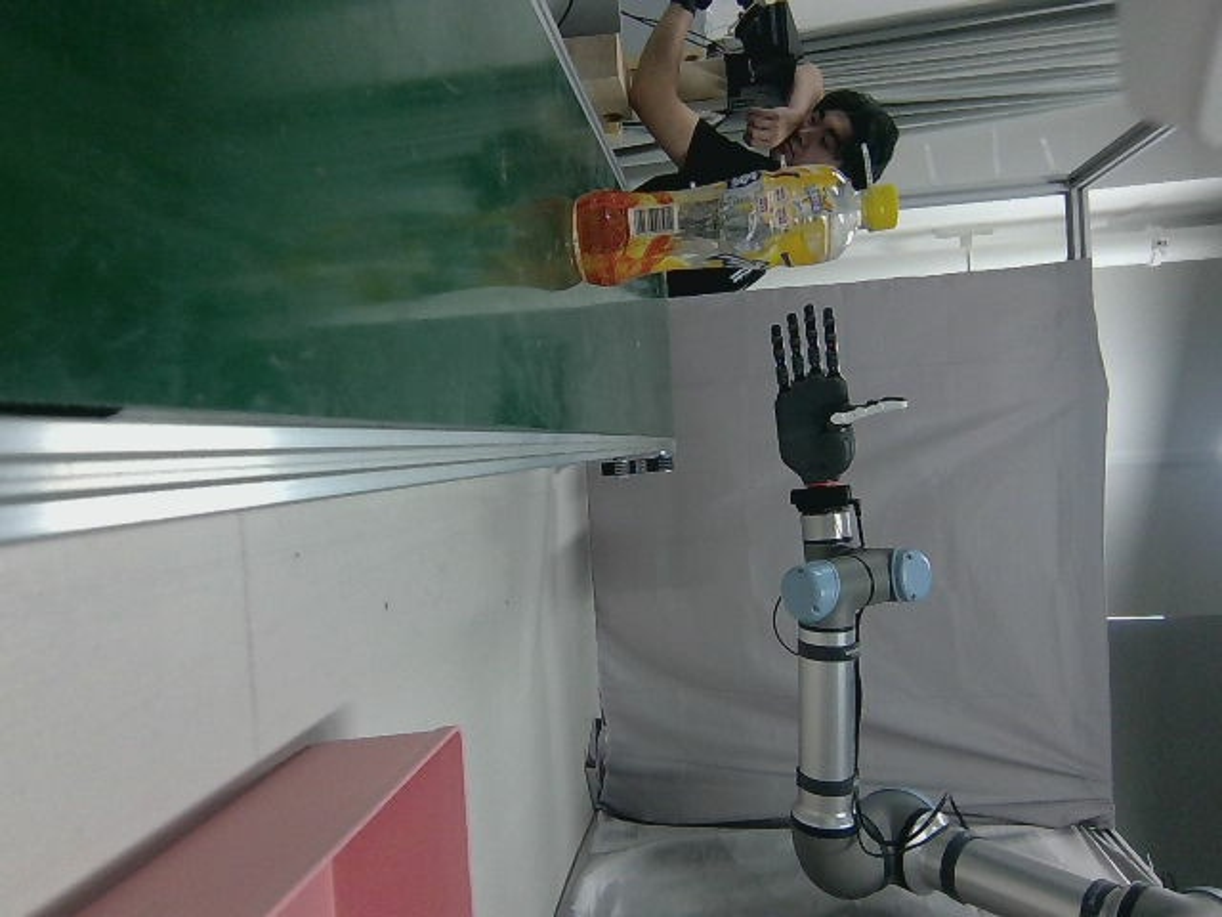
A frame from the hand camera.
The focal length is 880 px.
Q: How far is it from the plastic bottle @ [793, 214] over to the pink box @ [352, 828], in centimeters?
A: Close to 47.6 cm.
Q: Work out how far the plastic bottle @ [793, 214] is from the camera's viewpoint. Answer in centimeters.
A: It's roughly 62.1 cm from the lens.
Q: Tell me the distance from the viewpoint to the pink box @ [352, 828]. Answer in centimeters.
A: It's about 45.1 cm away.
